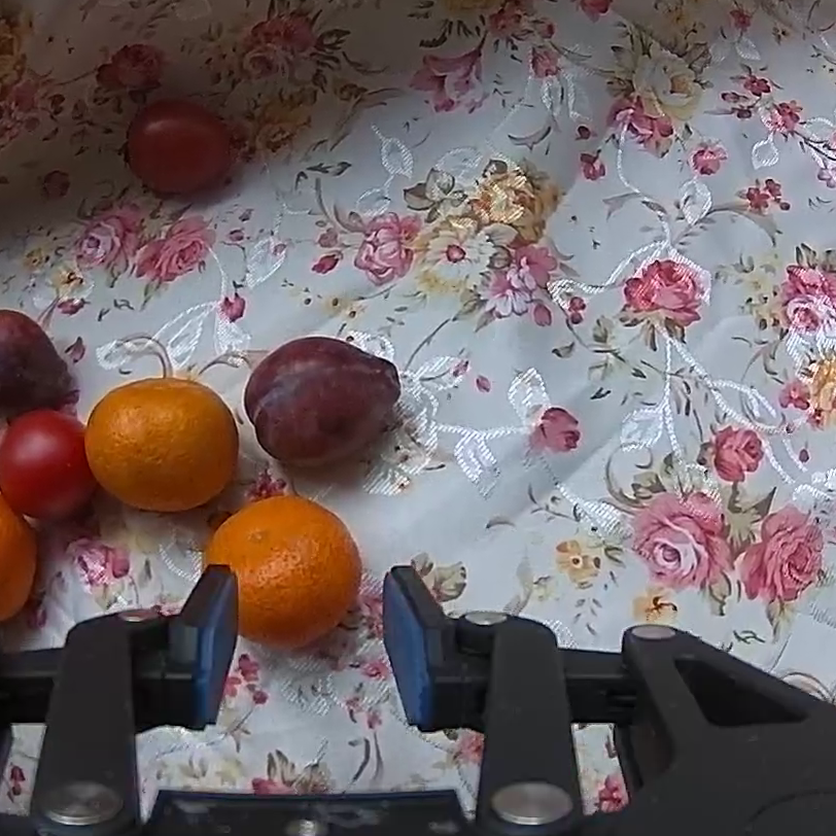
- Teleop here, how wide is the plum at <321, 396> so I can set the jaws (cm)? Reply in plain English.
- About 4.0 cm, judging by the image.
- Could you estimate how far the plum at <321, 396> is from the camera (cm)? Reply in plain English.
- Roughly 20.6 cm from the viewpoint.
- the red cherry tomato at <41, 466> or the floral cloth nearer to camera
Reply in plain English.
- The red cherry tomato, it seems.
